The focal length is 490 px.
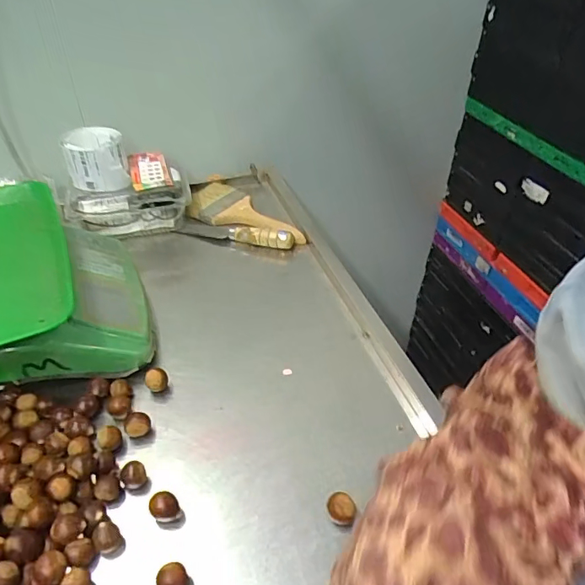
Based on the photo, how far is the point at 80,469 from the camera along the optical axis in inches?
16.14

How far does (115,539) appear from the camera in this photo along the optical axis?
1.280ft

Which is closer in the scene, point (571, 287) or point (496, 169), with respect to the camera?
point (571, 287)

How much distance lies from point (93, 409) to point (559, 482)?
0.405 m

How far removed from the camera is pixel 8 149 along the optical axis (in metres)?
0.678

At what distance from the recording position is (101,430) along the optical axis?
0.454 metres

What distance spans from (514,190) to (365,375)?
54.4 centimetres

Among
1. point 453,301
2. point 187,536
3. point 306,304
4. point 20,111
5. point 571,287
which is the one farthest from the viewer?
point 453,301

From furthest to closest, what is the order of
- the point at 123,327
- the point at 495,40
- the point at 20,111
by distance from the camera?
1. the point at 495,40
2. the point at 20,111
3. the point at 123,327

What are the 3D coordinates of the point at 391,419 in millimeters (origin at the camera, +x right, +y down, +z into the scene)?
(98, 126, 487)

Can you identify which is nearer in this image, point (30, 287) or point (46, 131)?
point (30, 287)

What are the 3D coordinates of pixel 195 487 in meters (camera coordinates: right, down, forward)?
(-0.086, 0.175, 0.439)

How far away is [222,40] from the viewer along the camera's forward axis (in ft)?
1.884

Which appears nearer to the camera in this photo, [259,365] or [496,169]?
[259,365]

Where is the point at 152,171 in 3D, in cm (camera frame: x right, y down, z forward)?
(-18.8, -16.3, 66.2)

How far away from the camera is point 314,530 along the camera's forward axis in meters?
0.411

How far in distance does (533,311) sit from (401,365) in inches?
20.41

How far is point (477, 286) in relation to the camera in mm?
1053

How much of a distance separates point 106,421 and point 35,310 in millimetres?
126

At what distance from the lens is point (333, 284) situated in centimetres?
63.9

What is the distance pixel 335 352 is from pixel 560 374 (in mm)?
301

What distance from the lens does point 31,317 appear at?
17.85 inches

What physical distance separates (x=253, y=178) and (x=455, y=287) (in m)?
0.595
